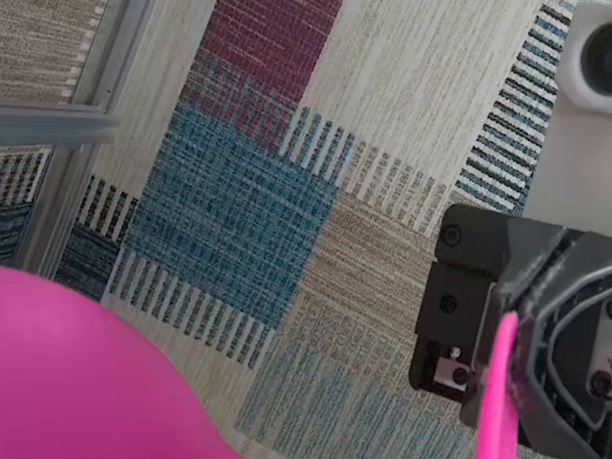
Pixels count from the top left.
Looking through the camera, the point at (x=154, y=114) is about 78 cm away.
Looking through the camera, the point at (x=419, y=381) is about 21 cm away.
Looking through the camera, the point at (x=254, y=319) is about 78 cm away.
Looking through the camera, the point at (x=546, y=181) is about 20 cm away.
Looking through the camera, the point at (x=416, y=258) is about 69 cm away.
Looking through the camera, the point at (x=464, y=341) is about 21 cm away.
